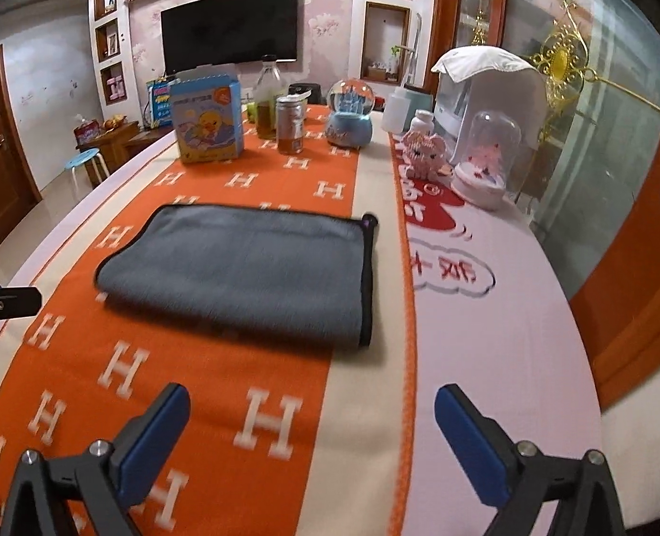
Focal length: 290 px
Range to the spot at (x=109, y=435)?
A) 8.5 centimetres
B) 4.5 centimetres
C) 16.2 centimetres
C) 16.2 centimetres
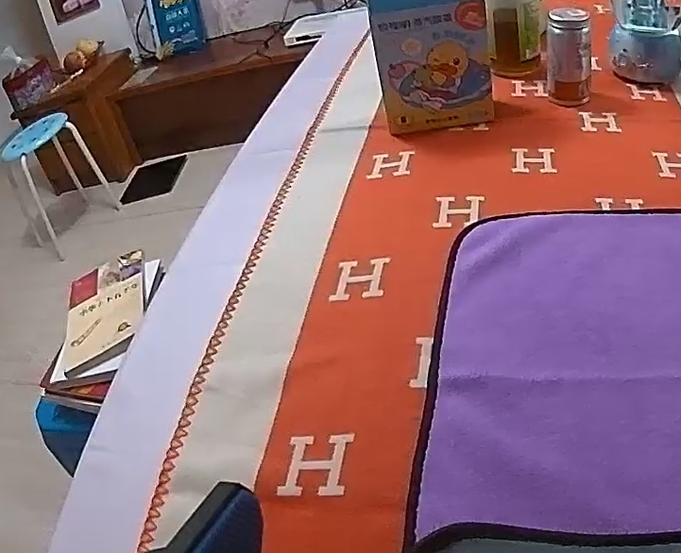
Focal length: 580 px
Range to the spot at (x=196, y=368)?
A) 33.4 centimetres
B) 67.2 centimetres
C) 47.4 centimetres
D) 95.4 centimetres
C) 47.4 centimetres
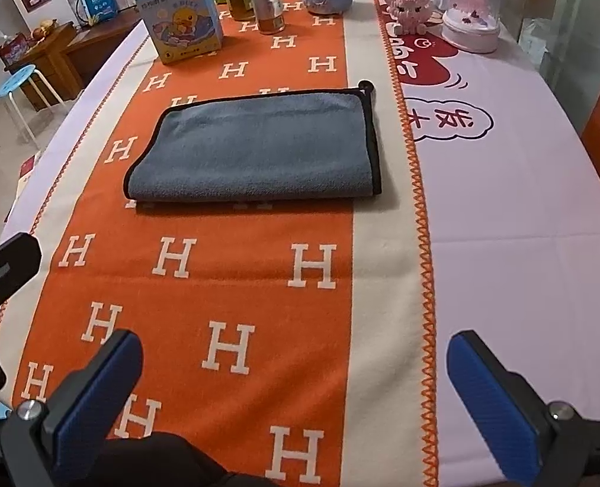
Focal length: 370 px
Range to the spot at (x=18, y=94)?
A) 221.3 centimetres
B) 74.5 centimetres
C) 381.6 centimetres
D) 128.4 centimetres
A) 221.3 centimetres
